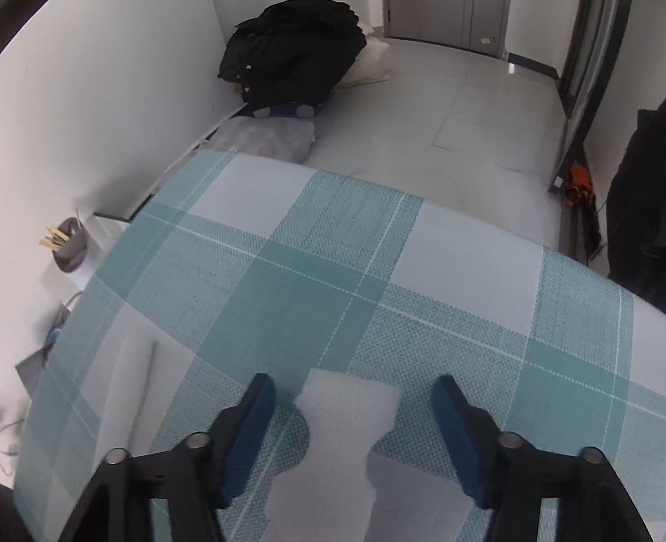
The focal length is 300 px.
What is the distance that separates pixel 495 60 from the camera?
141.9 centimetres

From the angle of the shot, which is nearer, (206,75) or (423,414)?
(423,414)

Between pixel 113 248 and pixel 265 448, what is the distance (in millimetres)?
189

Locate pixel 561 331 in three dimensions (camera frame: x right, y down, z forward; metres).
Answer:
(0.112, 0.027, 0.115)

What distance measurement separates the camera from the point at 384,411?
0.113 m

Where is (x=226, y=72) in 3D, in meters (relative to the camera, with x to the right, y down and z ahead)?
(-0.320, -0.585, 0.707)

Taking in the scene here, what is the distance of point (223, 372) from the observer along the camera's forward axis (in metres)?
0.130

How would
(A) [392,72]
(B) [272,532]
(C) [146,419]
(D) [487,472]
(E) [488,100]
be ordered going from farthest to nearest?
1. (A) [392,72]
2. (E) [488,100]
3. (C) [146,419]
4. (B) [272,532]
5. (D) [487,472]

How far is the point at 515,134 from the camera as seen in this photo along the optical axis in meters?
0.900

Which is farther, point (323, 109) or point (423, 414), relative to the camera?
point (323, 109)

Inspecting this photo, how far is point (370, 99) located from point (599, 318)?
1212 mm

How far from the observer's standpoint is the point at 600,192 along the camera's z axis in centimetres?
57.0

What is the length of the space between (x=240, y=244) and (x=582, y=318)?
19.3 cm

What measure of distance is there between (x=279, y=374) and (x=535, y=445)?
119 millimetres

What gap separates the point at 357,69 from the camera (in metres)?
1.041

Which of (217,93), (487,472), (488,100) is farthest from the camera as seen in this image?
(488,100)

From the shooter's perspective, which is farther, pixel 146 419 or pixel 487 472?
pixel 146 419

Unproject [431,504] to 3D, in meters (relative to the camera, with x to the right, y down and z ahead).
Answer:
(0.038, 0.091, 0.088)

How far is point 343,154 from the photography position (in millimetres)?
887

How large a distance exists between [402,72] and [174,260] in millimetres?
1518

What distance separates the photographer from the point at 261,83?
73.3 cm

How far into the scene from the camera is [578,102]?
2.499 feet

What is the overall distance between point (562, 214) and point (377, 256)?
0.809m
